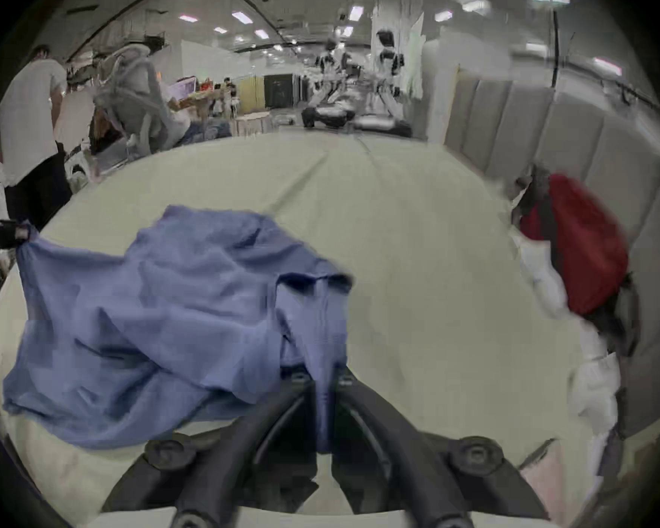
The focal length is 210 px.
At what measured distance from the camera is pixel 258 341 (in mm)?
128

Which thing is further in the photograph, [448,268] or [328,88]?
[328,88]

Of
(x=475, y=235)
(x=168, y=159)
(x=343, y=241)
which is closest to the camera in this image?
(x=343, y=241)

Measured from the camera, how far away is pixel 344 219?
29.8 cm

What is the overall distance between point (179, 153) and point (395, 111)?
2520mm

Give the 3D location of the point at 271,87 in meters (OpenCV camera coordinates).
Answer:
(-1.843, -5.724, 5.207)

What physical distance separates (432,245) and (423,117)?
303.7cm

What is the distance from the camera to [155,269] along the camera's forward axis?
167mm

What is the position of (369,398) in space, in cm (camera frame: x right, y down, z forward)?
(1.6, 5.3, 7.3)

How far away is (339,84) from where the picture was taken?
2611 mm

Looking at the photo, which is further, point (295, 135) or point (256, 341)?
point (295, 135)

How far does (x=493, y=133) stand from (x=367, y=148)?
40.1cm

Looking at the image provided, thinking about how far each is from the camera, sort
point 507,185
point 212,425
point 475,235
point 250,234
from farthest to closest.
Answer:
point 507,185 → point 475,235 → point 250,234 → point 212,425

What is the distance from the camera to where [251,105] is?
5437 millimetres

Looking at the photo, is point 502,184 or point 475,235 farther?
point 502,184

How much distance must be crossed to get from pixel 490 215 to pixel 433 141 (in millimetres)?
2656

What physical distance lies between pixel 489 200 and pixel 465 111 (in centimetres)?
44.2

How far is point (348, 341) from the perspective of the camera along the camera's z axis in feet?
0.57

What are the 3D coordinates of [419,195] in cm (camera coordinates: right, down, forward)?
(16.9, -13.1, 36.9)

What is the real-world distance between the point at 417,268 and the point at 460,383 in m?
0.14

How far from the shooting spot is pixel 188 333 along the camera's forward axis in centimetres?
12.4

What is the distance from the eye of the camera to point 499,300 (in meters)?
0.20

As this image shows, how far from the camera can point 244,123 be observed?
5.213 ft
